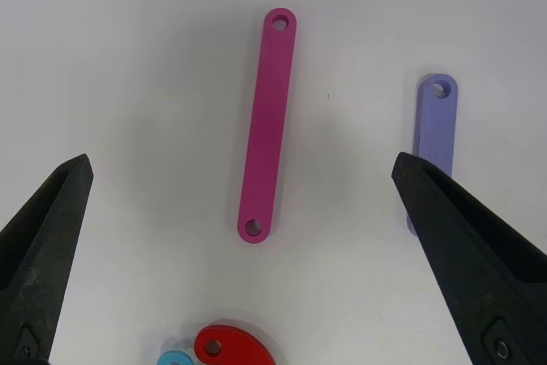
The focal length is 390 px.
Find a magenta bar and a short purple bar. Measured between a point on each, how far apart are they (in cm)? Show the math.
Magenta bar: at (267, 125), depth ~ 20.8 cm
Short purple bar: at (435, 119), depth ~ 20.3 cm
Difference across the image ~ 8.8 cm
Depth difference = 20.8 - 20.3 = 0.5 cm
Straight-line distance = sqrt(difference across the image**2 + depth difference**2) = sqrt(8.8**2 + 0.5**2) = 8.8 cm
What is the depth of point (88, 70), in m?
0.228
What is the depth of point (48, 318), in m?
0.086
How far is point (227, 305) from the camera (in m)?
0.213
